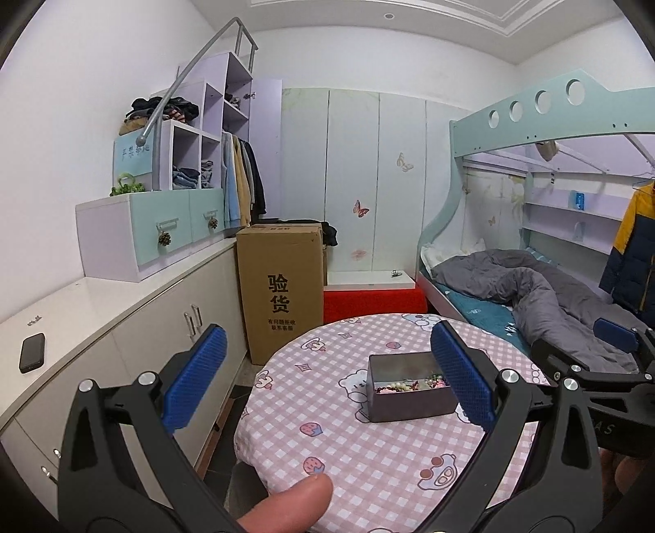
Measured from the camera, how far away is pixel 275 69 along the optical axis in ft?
5.390

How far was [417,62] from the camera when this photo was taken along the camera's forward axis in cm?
163.0

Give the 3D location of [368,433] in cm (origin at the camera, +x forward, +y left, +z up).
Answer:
(29.1, -5.6, -25.9)

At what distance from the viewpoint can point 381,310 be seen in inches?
68.14

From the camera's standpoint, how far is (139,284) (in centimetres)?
65.7

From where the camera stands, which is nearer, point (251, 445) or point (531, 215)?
point (251, 445)

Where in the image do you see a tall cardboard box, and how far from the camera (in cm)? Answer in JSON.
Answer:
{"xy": [281, 287], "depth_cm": 131.3}

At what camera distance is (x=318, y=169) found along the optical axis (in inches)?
73.01

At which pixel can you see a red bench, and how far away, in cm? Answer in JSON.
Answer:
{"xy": [372, 303], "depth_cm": 171.3}

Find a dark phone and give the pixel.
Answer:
(32,352)

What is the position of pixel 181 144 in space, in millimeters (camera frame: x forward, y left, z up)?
(1005, 725, 531)

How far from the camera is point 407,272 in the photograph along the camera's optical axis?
2.054m

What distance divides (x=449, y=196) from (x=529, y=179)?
3.198ft

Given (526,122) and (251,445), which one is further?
(526,122)

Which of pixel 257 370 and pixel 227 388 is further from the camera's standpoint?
pixel 257 370

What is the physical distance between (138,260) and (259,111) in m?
1.472

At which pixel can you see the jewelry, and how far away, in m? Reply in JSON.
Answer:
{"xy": [409, 384], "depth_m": 0.389}

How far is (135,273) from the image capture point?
26.10 inches

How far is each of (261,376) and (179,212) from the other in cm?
79.4

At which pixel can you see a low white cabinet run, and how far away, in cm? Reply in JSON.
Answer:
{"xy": [135, 312], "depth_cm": 52.0}

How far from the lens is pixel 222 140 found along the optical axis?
49.89 inches

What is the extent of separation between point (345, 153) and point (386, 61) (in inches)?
36.84
